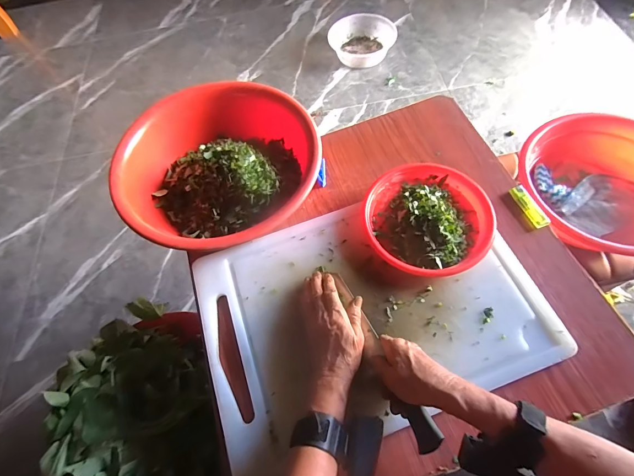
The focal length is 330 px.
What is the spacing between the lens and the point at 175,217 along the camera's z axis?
577 millimetres

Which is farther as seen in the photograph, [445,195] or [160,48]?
[160,48]

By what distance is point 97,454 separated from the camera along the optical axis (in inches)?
19.44

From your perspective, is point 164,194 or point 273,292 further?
point 164,194

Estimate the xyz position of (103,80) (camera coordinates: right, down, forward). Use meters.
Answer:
(-0.969, -0.717, 1.515)

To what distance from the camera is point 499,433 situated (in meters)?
0.327

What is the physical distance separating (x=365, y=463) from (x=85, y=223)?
133.7 centimetres

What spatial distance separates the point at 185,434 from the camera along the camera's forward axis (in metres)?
0.502

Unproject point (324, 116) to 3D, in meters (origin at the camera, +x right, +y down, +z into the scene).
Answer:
(0.032, -0.489, 1.340)

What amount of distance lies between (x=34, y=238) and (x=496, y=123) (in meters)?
1.759

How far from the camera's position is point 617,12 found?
1780 millimetres

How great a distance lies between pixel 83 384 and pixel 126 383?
78 millimetres

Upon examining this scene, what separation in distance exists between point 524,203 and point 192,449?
0.673 m

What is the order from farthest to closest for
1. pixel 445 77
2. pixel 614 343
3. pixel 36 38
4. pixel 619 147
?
1. pixel 36 38
2. pixel 445 77
3. pixel 619 147
4. pixel 614 343

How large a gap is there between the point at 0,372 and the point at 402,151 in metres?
1.198

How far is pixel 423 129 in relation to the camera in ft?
2.156

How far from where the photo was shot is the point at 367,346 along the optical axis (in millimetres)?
451

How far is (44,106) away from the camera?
1.375 metres

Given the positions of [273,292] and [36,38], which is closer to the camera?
[273,292]

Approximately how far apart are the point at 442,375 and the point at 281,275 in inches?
10.77

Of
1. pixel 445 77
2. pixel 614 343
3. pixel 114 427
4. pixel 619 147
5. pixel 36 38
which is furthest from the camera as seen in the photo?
pixel 36 38

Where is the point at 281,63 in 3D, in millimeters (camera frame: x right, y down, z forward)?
(-167, -818, 1558)

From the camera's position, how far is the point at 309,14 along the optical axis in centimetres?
169.8
